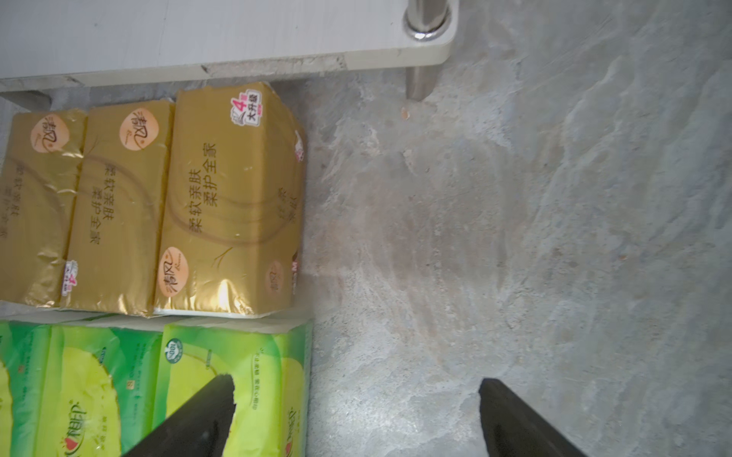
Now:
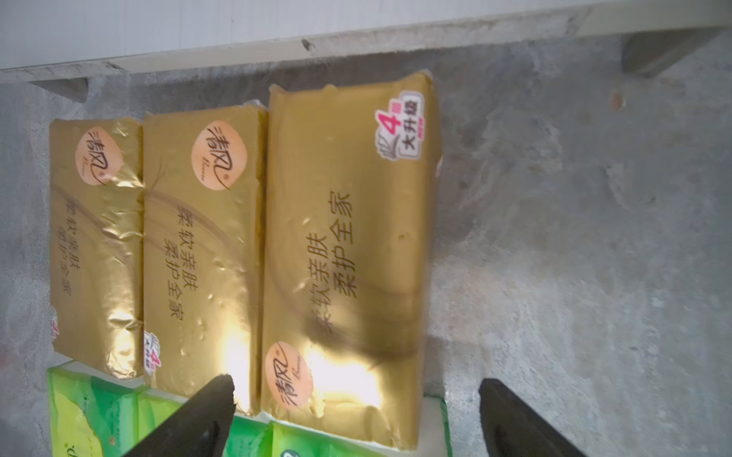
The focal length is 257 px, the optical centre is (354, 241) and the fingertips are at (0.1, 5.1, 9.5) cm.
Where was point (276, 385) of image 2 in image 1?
[164, 281]
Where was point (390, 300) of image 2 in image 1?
[240, 207]
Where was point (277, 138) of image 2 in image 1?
[177, 117]
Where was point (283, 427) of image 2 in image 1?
[170, 323]
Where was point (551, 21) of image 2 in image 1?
[328, 59]
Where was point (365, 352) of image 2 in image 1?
[222, 242]
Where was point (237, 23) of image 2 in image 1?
[162, 54]
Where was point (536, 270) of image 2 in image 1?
[369, 219]
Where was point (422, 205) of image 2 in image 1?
[260, 152]
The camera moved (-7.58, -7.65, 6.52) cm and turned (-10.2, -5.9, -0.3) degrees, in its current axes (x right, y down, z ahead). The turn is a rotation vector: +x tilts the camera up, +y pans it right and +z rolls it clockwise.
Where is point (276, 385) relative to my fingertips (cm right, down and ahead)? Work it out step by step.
Same point in image 1: (164, 281)
Lens distortion: small
Without the rotation = (164, 281) rotated by (10.2, 5.9, 0.3) degrees = (204, 233)
Disparity in y = 233 - 385 = -152 px
Pixels from centre = 233 - 241 = -8 px
Depth = (focal length * move down - pixels from centre * move ahead) / disparity = (257 * (-7.65) - (-8) * 6.52) / (-152) = (-1966.05 - (-52.16)) / (-152) = -1913.89 / (-152) = 12.6 cm
Right of the camera ~ -3.8 cm
Down from the camera ~ 6.6 cm
From the fingertips = (right, down, depth) - fingertips = (-3.8, 6.6, 12.6) - (0.1, 5.1, 9.5) = (-3.9, 1.5, 3.1) cm
Between the fingers? no
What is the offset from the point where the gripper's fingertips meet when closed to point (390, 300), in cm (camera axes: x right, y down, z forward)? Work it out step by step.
Same point in image 1: (240, 207)
Lens distortion: small
Without the rotation = (240, 207) rotated by (10.2, 5.9, 0.3) degrees = (267, 161)
Disparity in y = 161 - 300 = -139 px
Pixels from centre = 161 - 241 = -80 px
Depth = (focal length * move down - pixels from centre * move ahead) / disparity = (257 * (-7.65) - (-80) * 6.52) / (-139) = (-1966.05 - (-521.6)) / (-139) = -1444.45 / (-139) = 10.4 cm
Right of the camera ~ 1.5 cm
Down from the camera ~ 2.2 cm
From the fingertips = (right, down, depth) - fingertips = (1.5, 2.2, 10.4) - (0.1, 5.1, 9.5) = (1.4, -2.9, 0.9) cm
Between the fingers? no
